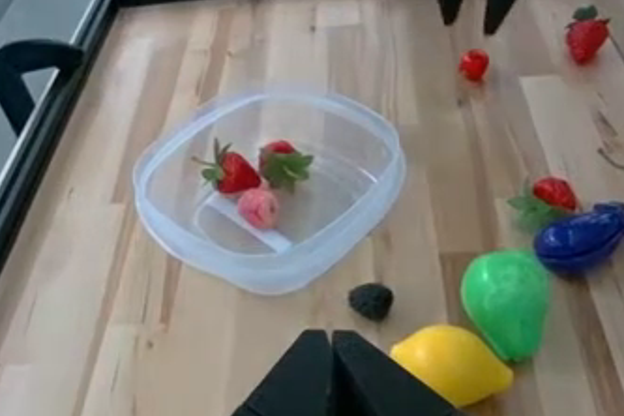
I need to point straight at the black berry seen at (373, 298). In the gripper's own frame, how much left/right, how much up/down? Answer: 45 mm to the right, 99 mm down
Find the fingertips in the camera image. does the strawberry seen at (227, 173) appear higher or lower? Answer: higher
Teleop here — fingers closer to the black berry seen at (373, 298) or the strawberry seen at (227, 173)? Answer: black berry
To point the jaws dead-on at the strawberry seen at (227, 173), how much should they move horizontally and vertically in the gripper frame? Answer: 56 mm to the left, 45 mm down
